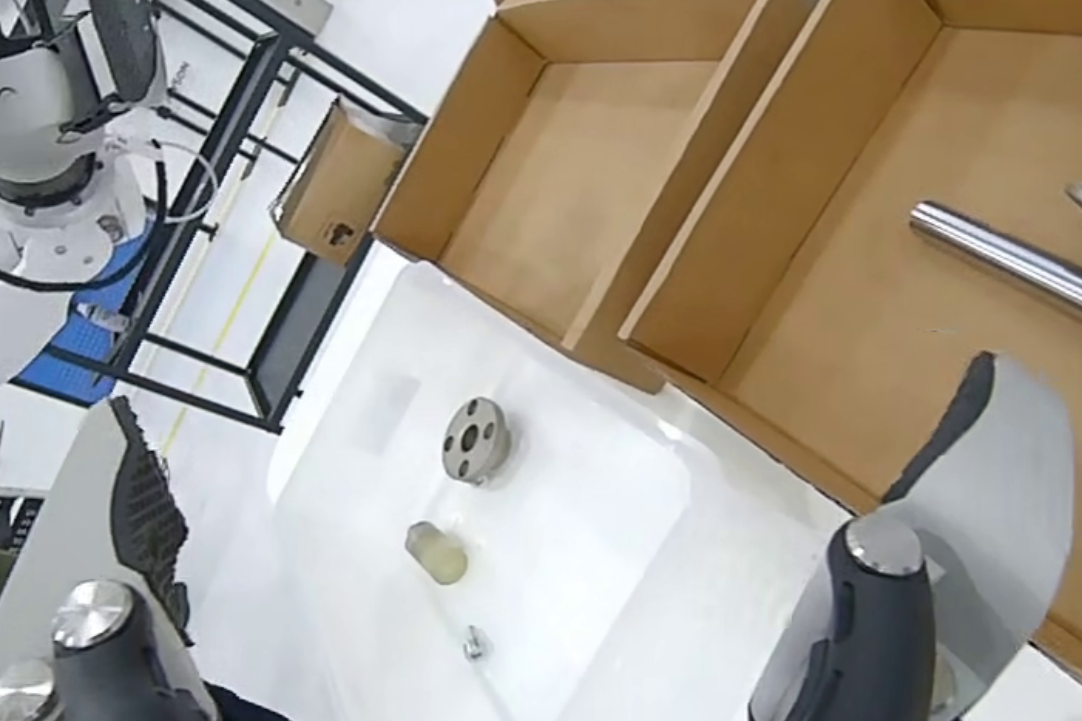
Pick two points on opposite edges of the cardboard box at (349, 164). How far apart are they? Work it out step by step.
True size ≈ 30.2 cm
Opposite edges: (304, 248), (376, 114)
Apparent size = √((376 - 304)² + (248 - 114)²) = 152 px
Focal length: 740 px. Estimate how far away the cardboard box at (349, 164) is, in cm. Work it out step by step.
Depth = focal length · true size / apparent size = 740 · 30.2 / 152 = 147.0 cm
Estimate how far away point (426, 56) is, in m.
2.729
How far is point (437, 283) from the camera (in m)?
0.467
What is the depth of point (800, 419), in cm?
32.2
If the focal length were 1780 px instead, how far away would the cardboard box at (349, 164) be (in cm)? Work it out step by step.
Depth = focal length · true size / apparent size = 1780 · 30.2 / 152 = 353.7 cm
